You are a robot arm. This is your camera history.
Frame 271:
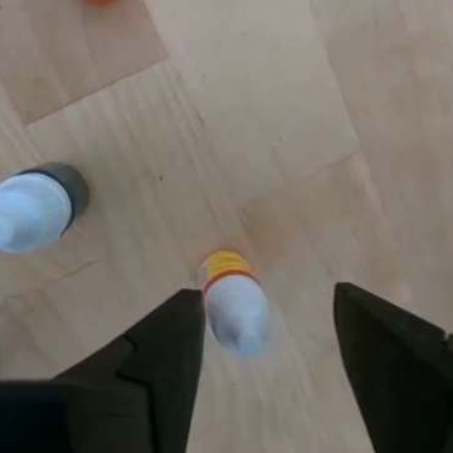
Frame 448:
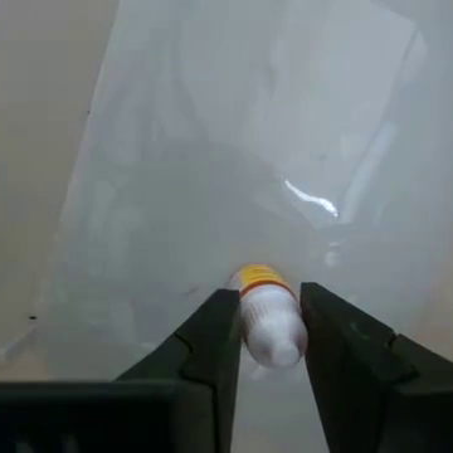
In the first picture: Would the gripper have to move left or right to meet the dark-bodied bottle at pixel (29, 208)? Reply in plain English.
Relative to the end effector, the dark-bodied bottle at pixel (29, 208) falls on the left.
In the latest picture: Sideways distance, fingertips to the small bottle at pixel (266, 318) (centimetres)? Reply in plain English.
Laterally, the small bottle at pixel (266, 318) lies away from the gripper tips by 0.2 centimeters left.
